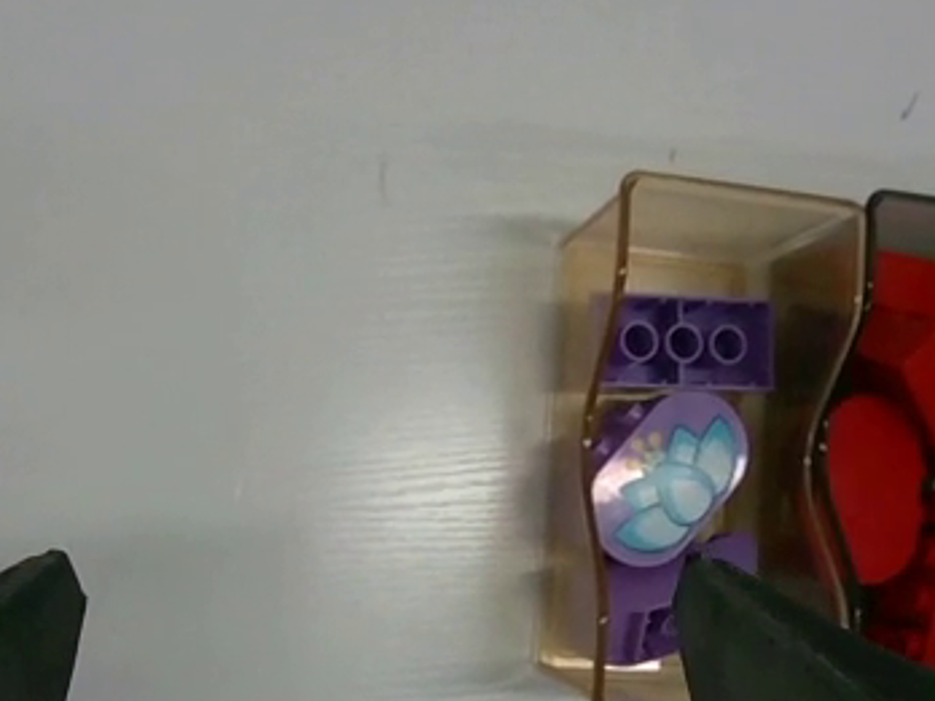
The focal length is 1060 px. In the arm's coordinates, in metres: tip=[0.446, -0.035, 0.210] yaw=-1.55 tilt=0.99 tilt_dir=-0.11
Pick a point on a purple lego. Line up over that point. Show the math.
Purple lego: at (670, 339)
Spot straight below the gripper: (280, 567)
Error right in the picture ~ 0.132 m
Error up in the picture ~ 0.076 m
Picture right, in the arm's axes = (cos(yaw), sin(yaw)) = (cos(-1.55), sin(-1.55)) = (0.021, -1.000)
Picture up, in the arm's axes = (-sin(yaw), cos(yaw)) = (1.000, 0.021)
Move = error right * picture right + error up * picture up = 0.132 * (0.021, -1.000) + 0.076 * (1.000, 0.021) = (0.079, -0.130) m
New position = tip + move = (0.446, -0.035) + (0.079, -0.130) = (0.525, -0.165) m
Length of the move = sqrt(0.079**2 + (-0.130)**2) = 0.152 m
Lined up already (within 0.02 m)? 0.152 >= 0.02, so no
